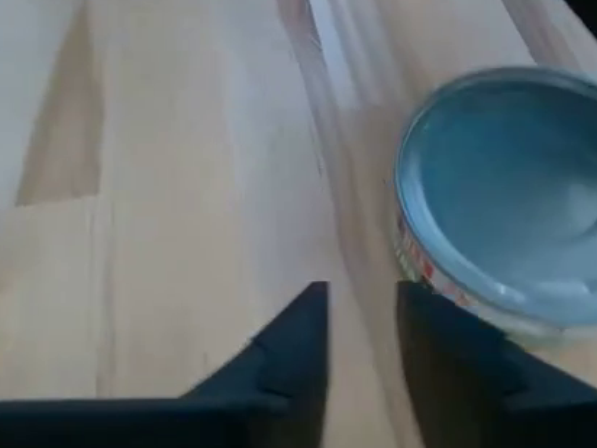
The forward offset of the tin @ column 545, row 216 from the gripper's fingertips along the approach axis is 2.8 cm.
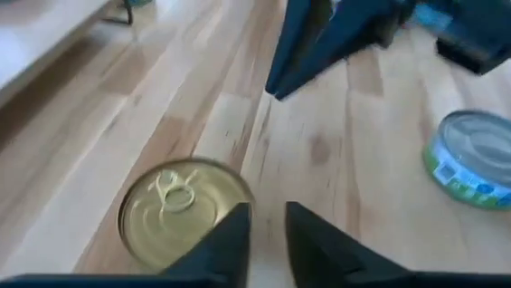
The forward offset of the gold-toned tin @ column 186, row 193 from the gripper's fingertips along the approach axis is 10.9 cm.
